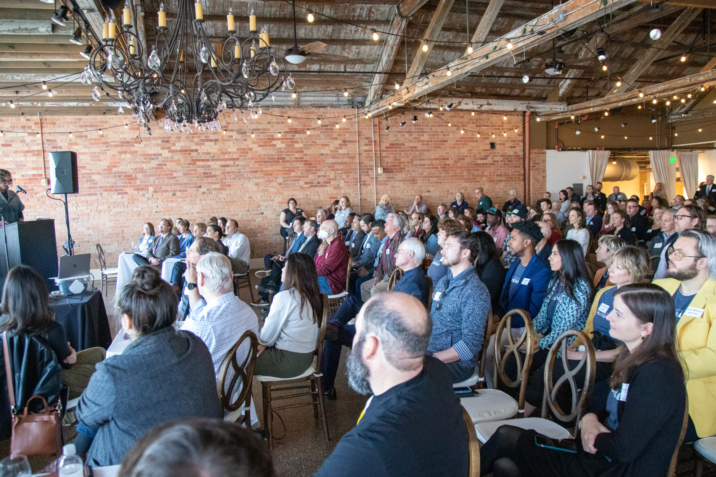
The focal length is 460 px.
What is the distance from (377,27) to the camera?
8059mm

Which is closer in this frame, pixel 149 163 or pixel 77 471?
pixel 77 471

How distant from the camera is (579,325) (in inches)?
114

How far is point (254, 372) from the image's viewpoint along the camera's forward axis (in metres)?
2.70

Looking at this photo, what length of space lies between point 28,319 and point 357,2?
258 inches

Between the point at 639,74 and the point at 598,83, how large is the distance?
1.28 m

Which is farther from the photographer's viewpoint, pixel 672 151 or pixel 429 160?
pixel 672 151

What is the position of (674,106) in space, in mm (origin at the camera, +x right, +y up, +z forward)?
(9327, 3904, 13672)

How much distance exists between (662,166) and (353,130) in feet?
32.4

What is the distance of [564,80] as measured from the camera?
36.6 feet

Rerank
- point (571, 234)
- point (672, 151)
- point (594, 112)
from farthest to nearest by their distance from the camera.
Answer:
point (672, 151) > point (594, 112) > point (571, 234)

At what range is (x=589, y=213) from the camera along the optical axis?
7.64 metres

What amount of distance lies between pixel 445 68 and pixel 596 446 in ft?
21.3

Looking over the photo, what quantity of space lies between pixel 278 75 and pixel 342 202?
6.01 m

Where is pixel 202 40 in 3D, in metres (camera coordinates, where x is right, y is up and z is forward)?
(-1.11, 1.42, 3.30)

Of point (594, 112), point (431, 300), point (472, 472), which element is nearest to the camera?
point (472, 472)

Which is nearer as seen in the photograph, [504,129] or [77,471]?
[77,471]

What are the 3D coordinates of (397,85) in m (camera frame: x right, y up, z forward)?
(0.77, 2.96, 8.91)

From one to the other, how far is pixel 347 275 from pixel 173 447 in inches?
178

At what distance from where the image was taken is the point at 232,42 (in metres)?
6.02

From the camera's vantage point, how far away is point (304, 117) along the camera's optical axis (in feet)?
33.9

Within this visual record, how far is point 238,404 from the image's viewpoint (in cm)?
234

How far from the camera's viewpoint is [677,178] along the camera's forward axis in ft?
49.4
